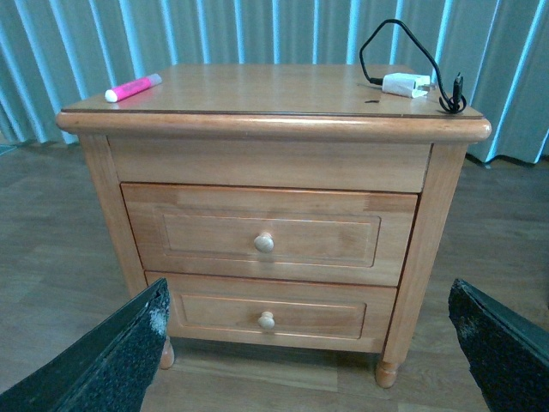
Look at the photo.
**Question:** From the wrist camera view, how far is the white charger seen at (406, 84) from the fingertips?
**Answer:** Distance is 39cm.

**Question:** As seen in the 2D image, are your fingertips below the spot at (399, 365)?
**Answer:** No.

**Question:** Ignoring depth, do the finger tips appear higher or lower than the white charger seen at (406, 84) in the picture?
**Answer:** The finger tips are lower in the picture.

